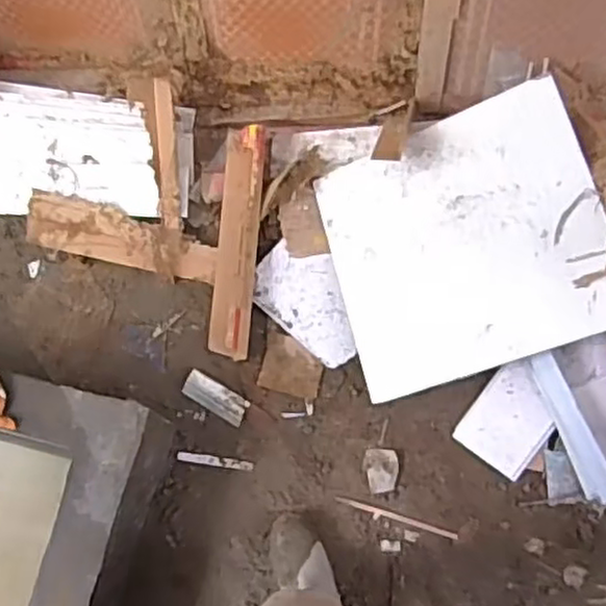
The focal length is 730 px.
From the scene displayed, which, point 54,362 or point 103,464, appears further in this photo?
point 54,362

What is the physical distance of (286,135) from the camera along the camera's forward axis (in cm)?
174.5

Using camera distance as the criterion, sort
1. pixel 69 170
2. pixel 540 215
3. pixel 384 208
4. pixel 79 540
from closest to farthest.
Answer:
pixel 79 540 → pixel 540 215 → pixel 384 208 → pixel 69 170

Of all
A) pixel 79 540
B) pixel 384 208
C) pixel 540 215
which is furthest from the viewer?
pixel 384 208

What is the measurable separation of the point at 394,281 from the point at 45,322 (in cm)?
79.7

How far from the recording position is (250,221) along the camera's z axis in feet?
5.232

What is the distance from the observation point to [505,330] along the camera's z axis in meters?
1.402

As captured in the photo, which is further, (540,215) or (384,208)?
(384,208)

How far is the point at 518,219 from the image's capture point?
4.749 ft

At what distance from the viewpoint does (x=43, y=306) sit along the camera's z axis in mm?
1668

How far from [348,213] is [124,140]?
0.557 m

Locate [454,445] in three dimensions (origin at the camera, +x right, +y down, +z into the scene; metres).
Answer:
(0.311, 0.298, 1.510)

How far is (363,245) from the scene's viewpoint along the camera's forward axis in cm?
157.5

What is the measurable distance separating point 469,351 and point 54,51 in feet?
3.996

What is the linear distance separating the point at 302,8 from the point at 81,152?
1.962 feet

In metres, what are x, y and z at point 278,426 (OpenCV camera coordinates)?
(-0.054, 0.265, 1.534)

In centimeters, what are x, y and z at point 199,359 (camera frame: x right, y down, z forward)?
(-22.8, 12.7, 157.7)

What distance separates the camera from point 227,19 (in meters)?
1.665

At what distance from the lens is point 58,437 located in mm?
1359

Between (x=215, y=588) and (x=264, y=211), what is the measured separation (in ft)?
2.666

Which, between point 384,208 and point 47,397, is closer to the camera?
point 47,397

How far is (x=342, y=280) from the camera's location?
1577mm

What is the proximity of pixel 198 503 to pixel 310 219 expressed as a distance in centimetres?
66.0
